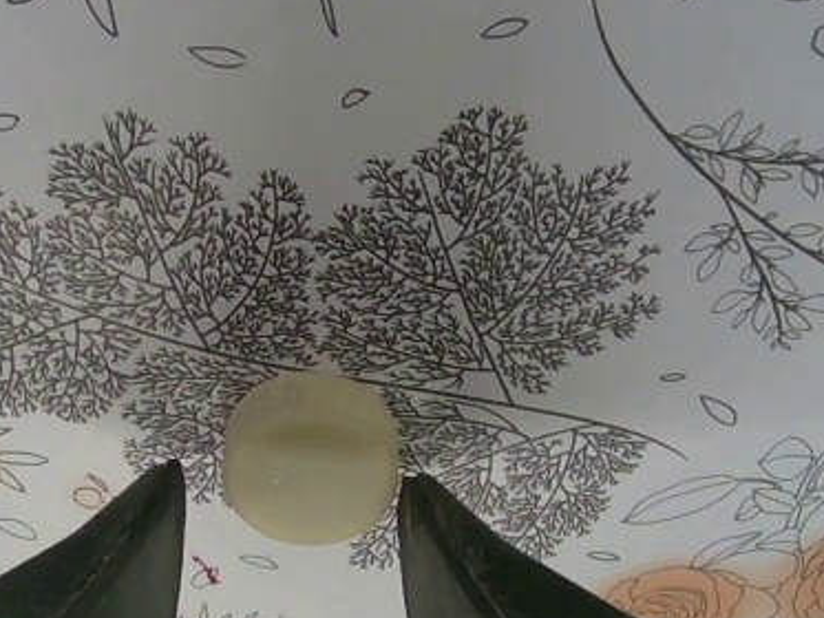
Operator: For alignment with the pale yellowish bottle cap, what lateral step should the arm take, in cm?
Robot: 0.3 centimeters right
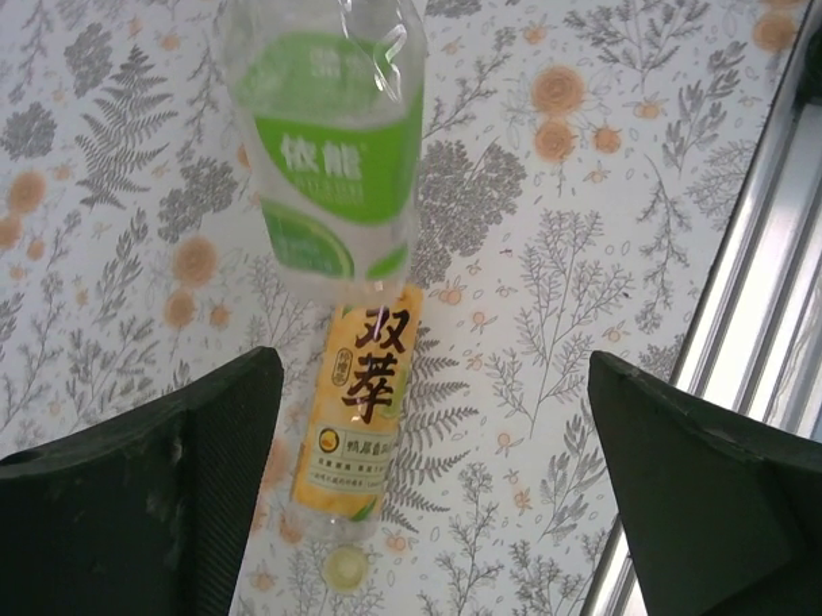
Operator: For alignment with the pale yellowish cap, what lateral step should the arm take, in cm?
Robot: 6.1 centimeters left
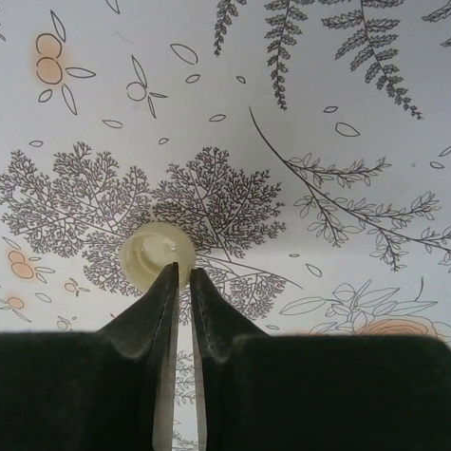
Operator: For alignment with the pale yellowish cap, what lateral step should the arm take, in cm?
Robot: 1.1 centimeters left
